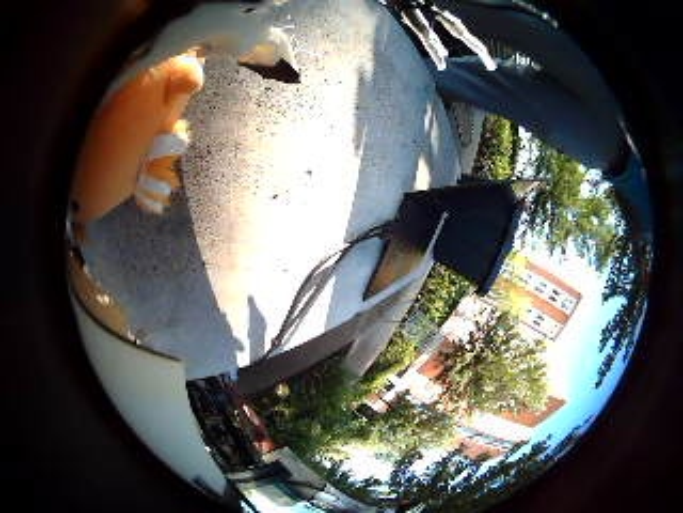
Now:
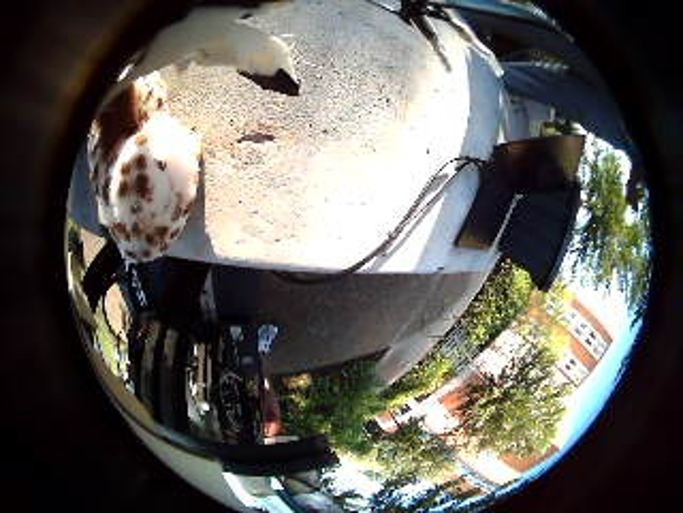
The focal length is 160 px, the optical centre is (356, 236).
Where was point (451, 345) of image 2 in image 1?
[414, 322]
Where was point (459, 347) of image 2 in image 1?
[423, 322]
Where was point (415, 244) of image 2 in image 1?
[309, 326]
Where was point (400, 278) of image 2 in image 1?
hidden
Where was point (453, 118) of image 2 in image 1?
[319, 211]
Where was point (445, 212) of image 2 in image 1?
[337, 290]
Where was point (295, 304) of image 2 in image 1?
hidden
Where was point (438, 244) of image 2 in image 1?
[341, 309]
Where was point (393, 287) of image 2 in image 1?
hidden
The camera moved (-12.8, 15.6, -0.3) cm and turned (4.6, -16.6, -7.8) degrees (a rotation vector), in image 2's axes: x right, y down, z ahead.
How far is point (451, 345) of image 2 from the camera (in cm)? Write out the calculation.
Same point in image 1: (414, 322)
Lens distortion: too large to triangulate
Depth by eye: about 301.5 cm
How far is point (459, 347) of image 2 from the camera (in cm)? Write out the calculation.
Same point in image 1: (423, 322)
Lens distortion: too large to triangulate
Depth by eye: about 297.1 cm
